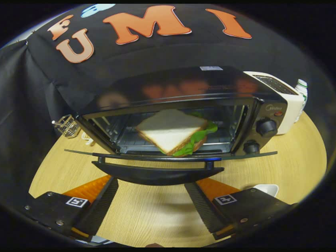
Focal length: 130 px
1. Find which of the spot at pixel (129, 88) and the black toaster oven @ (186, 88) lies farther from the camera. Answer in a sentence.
Checking the spot at pixel (129, 88) against the black toaster oven @ (186, 88), the farther from the camera turns out to be the spot at pixel (129, 88).
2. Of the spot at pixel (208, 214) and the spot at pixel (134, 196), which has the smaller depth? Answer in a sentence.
Between the spot at pixel (208, 214) and the spot at pixel (134, 196), the lens is nearest to the spot at pixel (208, 214).
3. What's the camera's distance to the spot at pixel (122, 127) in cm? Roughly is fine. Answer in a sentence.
The spot at pixel (122, 127) lies at roughly 32 centimetres from the camera.
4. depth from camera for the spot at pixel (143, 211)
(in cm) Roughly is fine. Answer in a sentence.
The distance between the lens and the spot at pixel (143, 211) is 21 centimetres.
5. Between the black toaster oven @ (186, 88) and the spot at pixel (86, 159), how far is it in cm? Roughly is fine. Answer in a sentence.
The black toaster oven @ (186, 88) lies at a distance from the spot at pixel (86, 159) of about 40 centimetres.
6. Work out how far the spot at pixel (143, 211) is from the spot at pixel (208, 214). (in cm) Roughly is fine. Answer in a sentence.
The estimated distance from the spot at pixel (208, 214) to the spot at pixel (143, 211) is 20 centimetres.
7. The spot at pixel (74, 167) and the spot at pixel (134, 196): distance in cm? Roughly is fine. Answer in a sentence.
As the crow flies, the spot at pixel (74, 167) to the spot at pixel (134, 196) is 27 centimetres.
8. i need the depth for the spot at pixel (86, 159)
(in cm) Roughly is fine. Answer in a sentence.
The camera is separated from the spot at pixel (86, 159) by 36 centimetres.
